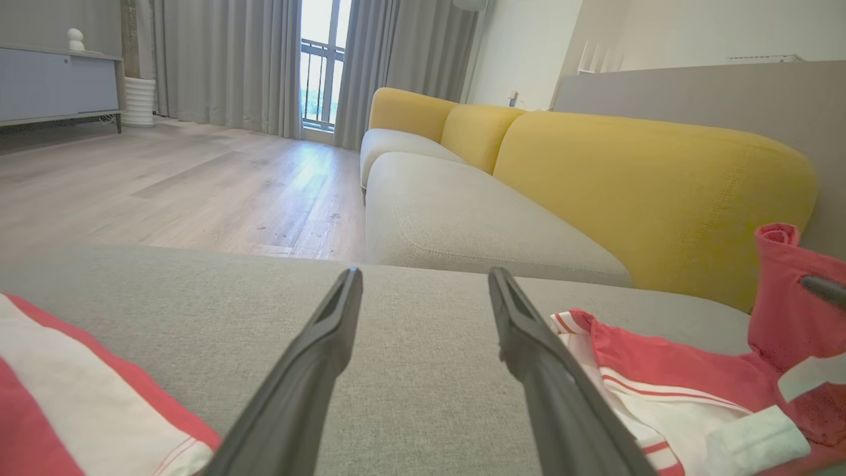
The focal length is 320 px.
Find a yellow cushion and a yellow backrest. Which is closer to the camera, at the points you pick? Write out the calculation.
Yellow cushion: pixel (477, 123), depth ≈ 193.3 cm
Yellow backrest: pixel (668, 189), depth ≈ 71.2 cm
Comparison: 71.2 < 193.3
Answer: yellow backrest
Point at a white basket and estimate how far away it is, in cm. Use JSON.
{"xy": [136, 118], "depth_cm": 238.7}
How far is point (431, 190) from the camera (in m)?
0.891
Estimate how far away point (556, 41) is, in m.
1.767
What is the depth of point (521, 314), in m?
0.083
